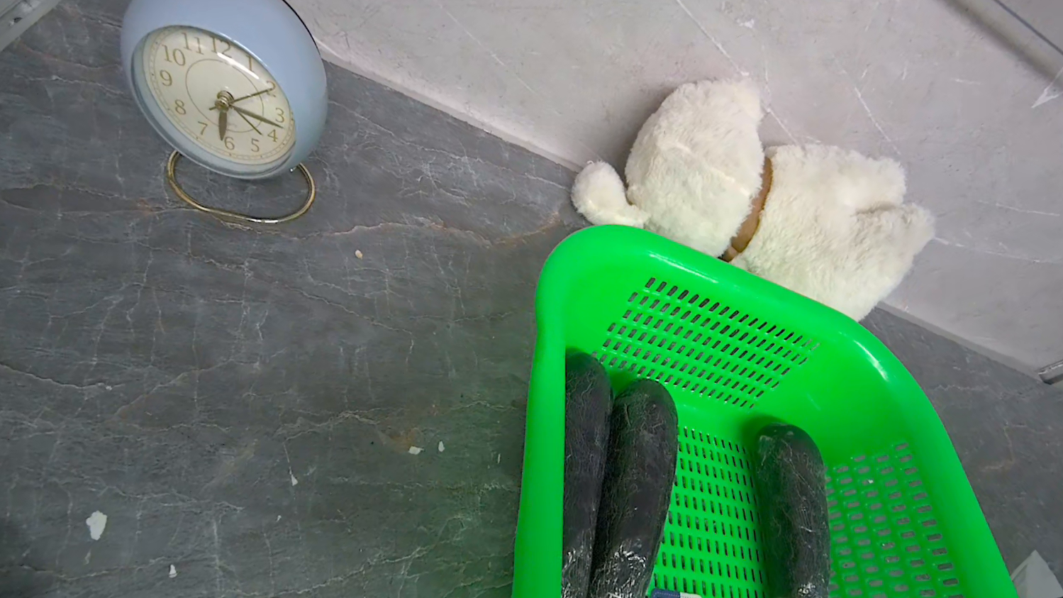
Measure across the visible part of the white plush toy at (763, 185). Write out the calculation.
Real span ≈ 23.0 cm
Opposite edges: (636, 139), (923, 244)
Span in the image = √((923 − 636)² + (244 − 139)²) = 306 px
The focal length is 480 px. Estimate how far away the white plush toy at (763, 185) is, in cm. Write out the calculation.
Distance from the camera = focal length × real span / span in the image = 480 × 23.0 / 306 = 36.1 cm
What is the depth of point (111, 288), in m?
0.232
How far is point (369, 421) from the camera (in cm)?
25.2
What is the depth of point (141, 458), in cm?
20.5
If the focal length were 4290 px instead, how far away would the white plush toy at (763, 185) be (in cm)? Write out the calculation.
Distance from the camera = focal length × real span / span in the image = 4290 × 23.0 / 306 = 322.5 cm
